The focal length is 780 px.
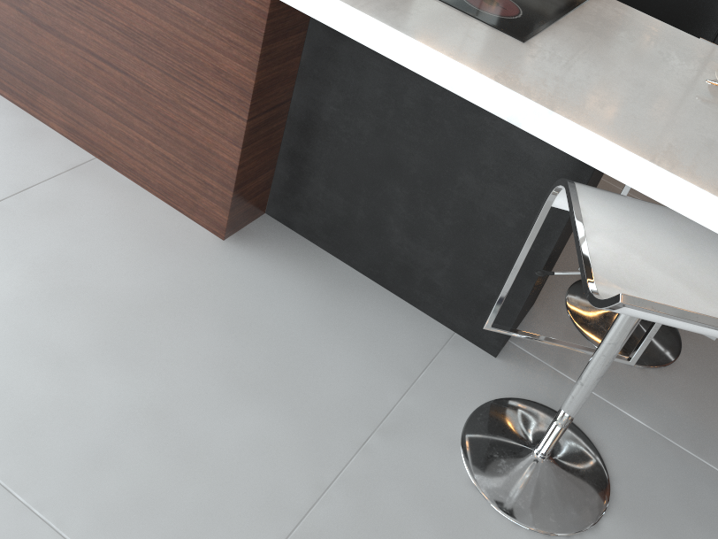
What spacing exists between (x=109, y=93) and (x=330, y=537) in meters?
1.24

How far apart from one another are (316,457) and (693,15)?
6.52 feet

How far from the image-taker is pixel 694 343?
223 cm

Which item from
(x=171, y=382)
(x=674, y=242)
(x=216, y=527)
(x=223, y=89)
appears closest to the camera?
(x=674, y=242)

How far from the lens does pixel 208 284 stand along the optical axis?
192 centimetres

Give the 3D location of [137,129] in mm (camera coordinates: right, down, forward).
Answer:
(-574, -363, 2031)

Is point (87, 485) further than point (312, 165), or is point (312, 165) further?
point (312, 165)

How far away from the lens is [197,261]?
197 centimetres

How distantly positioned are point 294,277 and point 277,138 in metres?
0.36

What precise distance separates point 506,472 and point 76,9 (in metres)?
1.51

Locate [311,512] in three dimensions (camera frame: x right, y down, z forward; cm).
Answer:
(-9, 47, 154)

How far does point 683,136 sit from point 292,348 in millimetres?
966

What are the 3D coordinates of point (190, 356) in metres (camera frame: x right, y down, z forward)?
(-0.37, 0.19, 1.75)

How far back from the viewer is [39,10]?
2.02 meters

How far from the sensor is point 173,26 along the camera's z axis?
1.80 meters

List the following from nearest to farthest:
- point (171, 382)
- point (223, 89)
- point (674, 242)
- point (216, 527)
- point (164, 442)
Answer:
1. point (674, 242)
2. point (216, 527)
3. point (164, 442)
4. point (171, 382)
5. point (223, 89)

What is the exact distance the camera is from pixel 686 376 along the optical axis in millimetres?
2113

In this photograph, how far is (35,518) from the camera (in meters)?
1.41

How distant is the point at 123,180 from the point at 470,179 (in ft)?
3.16

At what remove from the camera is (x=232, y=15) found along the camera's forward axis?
1691 millimetres

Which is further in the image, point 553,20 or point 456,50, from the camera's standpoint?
point 553,20

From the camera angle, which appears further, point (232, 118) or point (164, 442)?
point (232, 118)

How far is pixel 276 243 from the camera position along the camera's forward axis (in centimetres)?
210
